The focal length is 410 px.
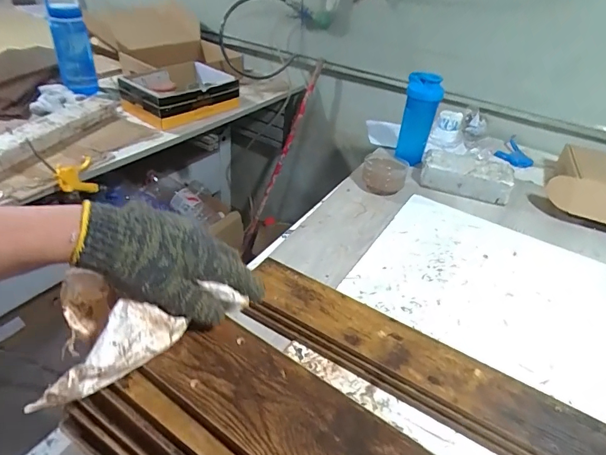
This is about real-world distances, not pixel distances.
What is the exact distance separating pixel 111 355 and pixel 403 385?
0.36 meters

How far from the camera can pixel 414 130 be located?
1.06 metres

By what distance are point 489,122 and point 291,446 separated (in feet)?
4.05

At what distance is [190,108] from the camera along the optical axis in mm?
1269

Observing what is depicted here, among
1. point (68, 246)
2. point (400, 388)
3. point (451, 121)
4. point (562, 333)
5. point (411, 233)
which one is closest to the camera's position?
point (68, 246)

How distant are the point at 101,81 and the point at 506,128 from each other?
4.931 feet

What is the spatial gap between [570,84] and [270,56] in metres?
1.12

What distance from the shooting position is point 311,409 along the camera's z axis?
32.4cm

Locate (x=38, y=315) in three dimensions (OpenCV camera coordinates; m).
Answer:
(-1.054, 0.350, 1.633)

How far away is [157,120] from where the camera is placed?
121.3 cm

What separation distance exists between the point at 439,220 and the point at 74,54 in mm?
1324

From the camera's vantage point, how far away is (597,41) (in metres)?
1.30

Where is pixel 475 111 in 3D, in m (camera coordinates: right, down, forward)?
(0.534, -0.358, 1.263)

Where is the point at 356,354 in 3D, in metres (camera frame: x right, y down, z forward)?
(0.071, 0.170, 0.546)

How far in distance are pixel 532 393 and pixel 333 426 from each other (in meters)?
0.34

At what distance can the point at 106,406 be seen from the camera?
0.34 m

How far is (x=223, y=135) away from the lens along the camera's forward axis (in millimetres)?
1831

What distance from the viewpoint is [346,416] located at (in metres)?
0.32

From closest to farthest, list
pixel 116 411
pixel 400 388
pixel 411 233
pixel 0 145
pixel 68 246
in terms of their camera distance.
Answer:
1. pixel 68 246
2. pixel 116 411
3. pixel 400 388
4. pixel 411 233
5. pixel 0 145

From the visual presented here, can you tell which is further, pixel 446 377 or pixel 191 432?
pixel 446 377

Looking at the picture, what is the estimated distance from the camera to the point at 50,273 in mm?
1197

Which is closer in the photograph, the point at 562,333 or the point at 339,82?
the point at 562,333

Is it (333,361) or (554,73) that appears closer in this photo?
(333,361)
